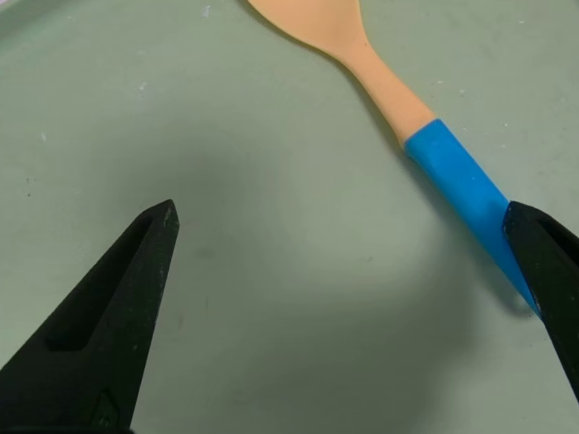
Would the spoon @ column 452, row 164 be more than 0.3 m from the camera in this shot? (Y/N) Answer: N
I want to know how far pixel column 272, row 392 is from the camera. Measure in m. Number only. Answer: 0.153
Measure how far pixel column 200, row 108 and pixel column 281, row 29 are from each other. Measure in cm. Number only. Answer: 4.3
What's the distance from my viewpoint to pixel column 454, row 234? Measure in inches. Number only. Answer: 5.8
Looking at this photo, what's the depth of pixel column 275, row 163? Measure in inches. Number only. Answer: 6.5
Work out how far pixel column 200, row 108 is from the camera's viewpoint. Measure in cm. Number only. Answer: 17.4
